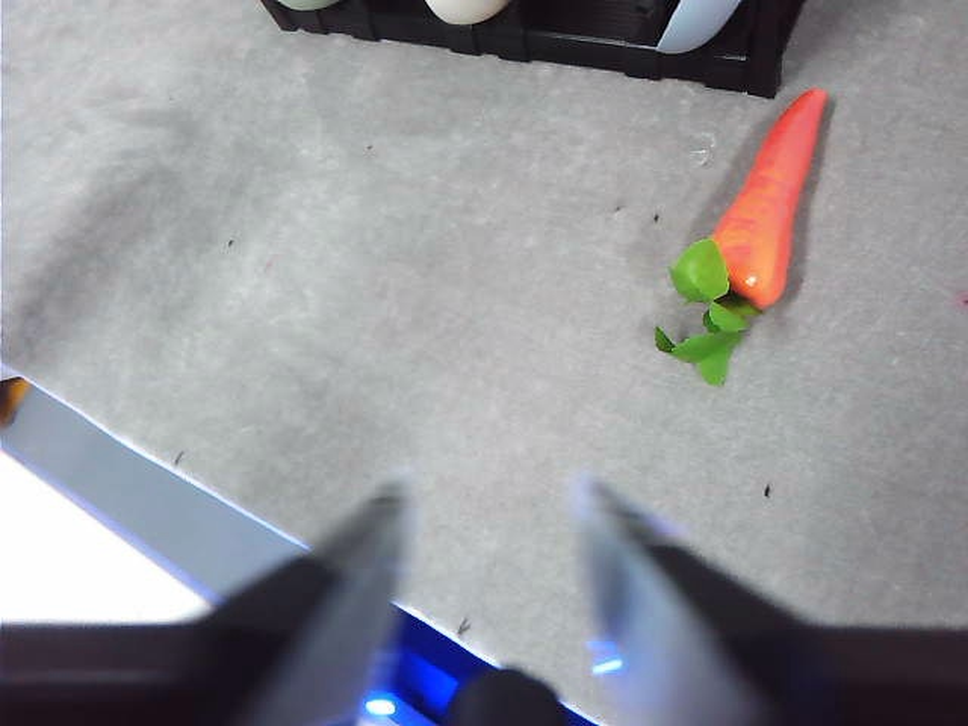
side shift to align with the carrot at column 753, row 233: right by 5 inches
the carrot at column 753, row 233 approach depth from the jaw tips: 9 inches
